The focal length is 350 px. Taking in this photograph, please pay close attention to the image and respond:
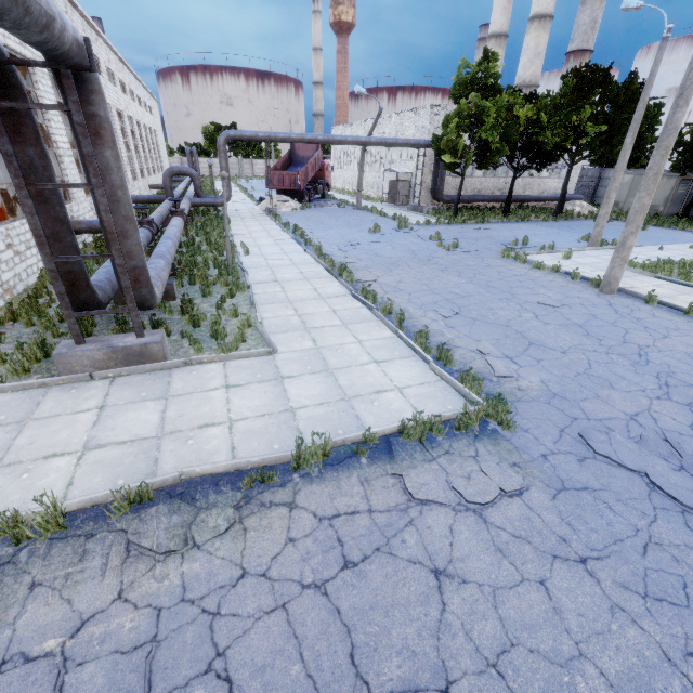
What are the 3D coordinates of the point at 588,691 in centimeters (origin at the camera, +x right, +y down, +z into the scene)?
(195, 278, 279)

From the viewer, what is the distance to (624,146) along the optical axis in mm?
16203

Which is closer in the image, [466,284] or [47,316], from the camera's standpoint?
[47,316]

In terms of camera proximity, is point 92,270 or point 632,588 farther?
point 92,270

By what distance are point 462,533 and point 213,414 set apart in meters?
4.06

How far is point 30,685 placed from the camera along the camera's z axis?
8.91ft

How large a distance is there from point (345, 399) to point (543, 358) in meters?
4.60

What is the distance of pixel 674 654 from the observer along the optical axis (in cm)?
302

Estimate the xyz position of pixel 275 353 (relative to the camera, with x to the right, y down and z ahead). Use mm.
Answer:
(-1543, 153, 7539)

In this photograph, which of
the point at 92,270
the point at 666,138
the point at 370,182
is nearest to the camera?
the point at 666,138

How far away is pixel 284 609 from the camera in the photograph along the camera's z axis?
3254mm

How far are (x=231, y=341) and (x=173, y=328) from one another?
171cm

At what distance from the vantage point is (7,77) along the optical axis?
4.87m

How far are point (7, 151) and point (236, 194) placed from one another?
131 feet

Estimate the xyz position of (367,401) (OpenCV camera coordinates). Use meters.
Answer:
(0.37, 0.96, 6.11)

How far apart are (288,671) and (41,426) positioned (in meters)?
5.14

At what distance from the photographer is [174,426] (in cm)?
543

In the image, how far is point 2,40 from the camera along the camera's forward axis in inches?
455

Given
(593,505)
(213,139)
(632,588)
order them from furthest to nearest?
(213,139)
(593,505)
(632,588)

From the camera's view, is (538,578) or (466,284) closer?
(538,578)

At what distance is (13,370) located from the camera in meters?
6.43

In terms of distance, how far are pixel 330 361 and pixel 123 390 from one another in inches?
152

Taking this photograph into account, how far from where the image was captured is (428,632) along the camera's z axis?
3115 millimetres
